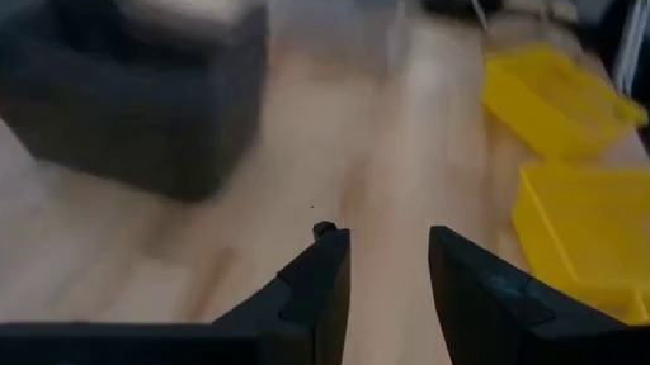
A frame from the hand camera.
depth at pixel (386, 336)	0.29 m.
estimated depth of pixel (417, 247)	0.34 m.
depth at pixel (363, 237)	0.35 m.
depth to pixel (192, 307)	0.29 m.
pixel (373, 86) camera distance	0.50 m.
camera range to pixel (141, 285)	0.30 m.
